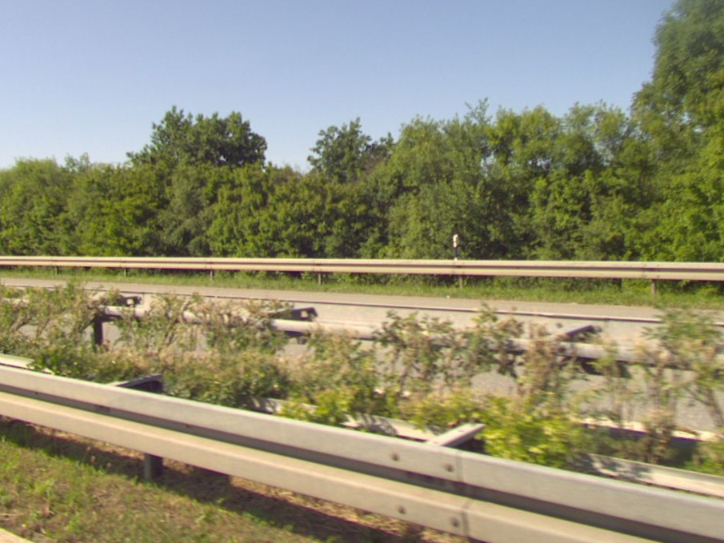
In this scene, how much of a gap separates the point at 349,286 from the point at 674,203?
8.61 m

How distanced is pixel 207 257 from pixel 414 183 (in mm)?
8349

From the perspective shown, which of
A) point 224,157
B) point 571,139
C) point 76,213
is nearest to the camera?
point 571,139

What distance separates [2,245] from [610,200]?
26.7 meters

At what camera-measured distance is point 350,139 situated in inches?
1721

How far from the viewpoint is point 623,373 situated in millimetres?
3613

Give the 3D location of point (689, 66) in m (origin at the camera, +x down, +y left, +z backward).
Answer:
(-6.65, -10.78, -27.46)

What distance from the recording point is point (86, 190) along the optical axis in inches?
1197

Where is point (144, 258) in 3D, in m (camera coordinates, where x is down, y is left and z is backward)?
(-0.43, 7.85, -28.06)

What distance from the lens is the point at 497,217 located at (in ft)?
65.8

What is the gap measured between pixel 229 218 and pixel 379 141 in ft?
64.5

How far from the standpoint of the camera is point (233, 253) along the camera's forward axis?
82.1ft

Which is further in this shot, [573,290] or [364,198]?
[364,198]

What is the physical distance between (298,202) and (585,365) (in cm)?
2115

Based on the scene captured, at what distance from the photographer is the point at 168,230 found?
88.6 feet

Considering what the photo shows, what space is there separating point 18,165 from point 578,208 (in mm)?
26263

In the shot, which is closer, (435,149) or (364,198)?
(435,149)

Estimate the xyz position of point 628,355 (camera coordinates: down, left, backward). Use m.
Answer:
(0.35, -1.16, -3.67)

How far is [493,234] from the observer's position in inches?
767

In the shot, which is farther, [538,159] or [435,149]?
[435,149]

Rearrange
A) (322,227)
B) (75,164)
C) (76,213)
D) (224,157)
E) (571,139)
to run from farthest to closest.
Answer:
1. (224,157)
2. (75,164)
3. (76,213)
4. (322,227)
5. (571,139)

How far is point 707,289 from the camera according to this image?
17.2 m

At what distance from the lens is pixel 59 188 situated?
33363 mm
